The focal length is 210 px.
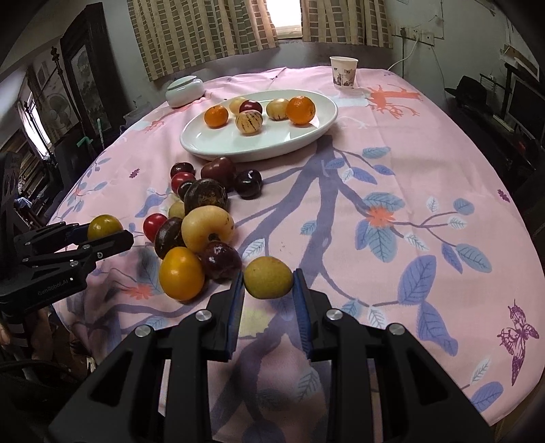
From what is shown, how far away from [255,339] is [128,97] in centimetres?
199.4

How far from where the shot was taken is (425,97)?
0.360 meters

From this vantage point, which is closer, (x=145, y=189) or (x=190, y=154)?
(x=145, y=189)

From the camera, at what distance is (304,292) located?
0.307 feet

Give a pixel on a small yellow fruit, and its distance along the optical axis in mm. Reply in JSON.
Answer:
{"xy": [268, 278], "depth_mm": 107}

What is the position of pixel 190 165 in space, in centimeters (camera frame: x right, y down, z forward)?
(-10.8, -7.8, 26.3)

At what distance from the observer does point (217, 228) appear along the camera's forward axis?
0.533 ft

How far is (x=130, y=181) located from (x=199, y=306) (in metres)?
0.289

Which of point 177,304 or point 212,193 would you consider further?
point 212,193

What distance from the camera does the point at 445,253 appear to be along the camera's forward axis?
0.130m

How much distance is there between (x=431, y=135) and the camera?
0.770 feet

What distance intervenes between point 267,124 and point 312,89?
22.9 cm

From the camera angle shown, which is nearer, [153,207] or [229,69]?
[153,207]

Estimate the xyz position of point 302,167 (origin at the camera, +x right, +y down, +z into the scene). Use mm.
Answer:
(38, -64, 238)

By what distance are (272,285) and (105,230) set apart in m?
0.150

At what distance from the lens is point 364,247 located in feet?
0.516

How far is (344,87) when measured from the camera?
0.414 meters

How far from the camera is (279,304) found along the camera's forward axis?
0.471 ft
